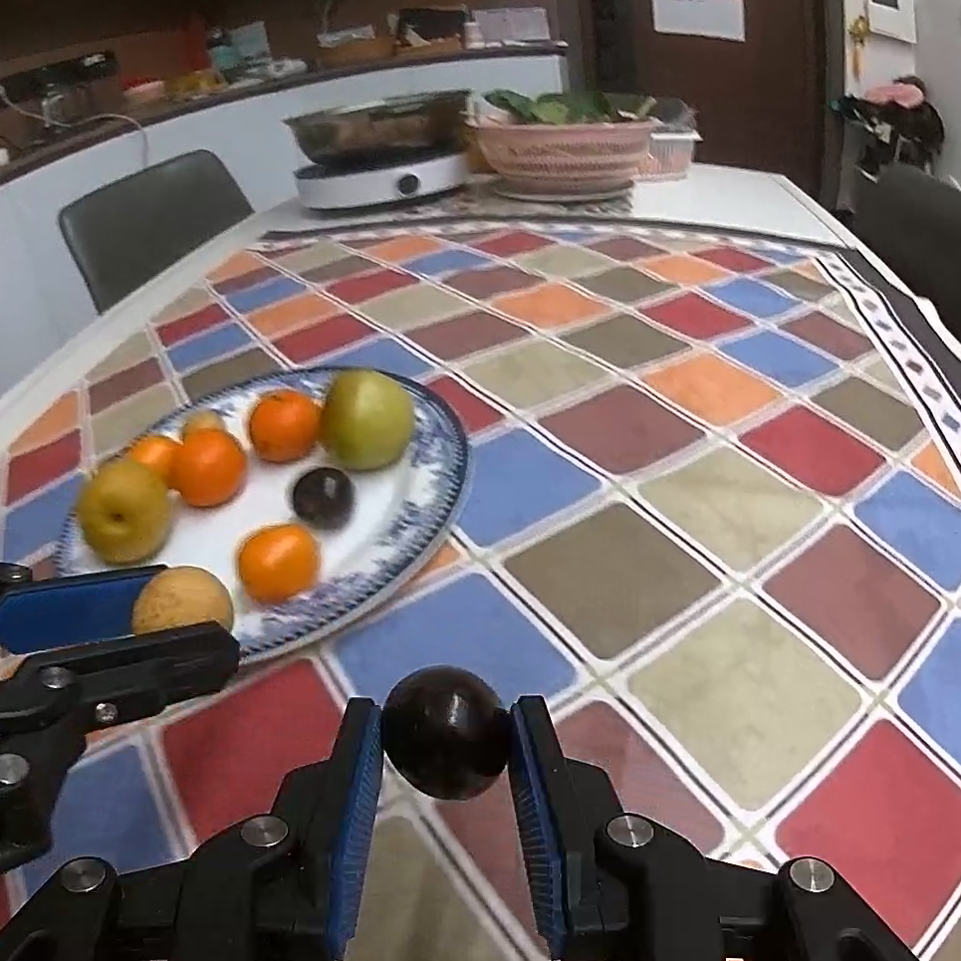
[request] Does the small orange at (277, 559) come after or before the image centre in a right-to-left scan?
[reply] after
[request] When adding a border on one side to centre the small orange at (277, 559), which side is left without a border, left or right?
[reply] right
